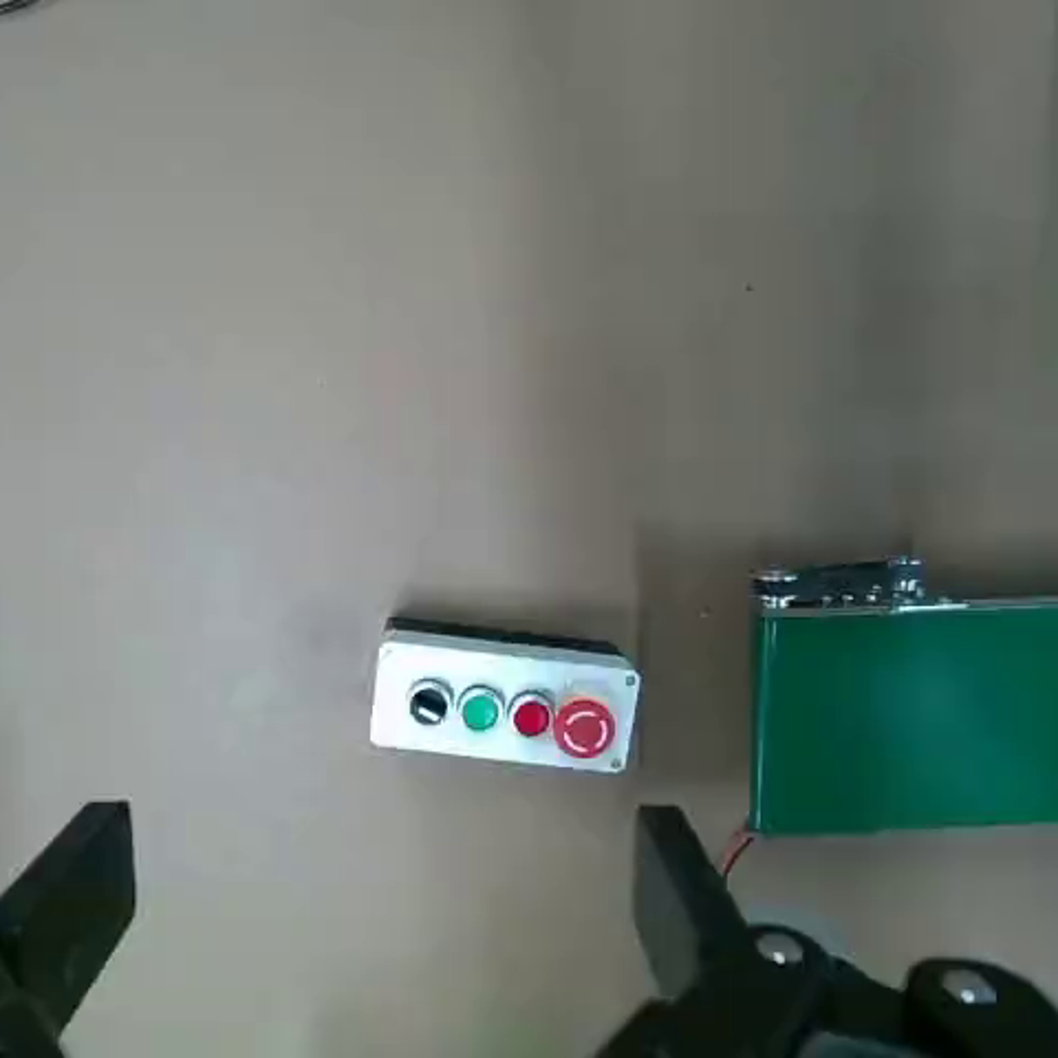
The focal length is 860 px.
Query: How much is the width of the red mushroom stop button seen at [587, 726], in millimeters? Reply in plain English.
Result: 38 millimeters
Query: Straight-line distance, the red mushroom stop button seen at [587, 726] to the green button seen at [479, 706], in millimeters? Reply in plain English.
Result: Best guess: 69 millimeters.
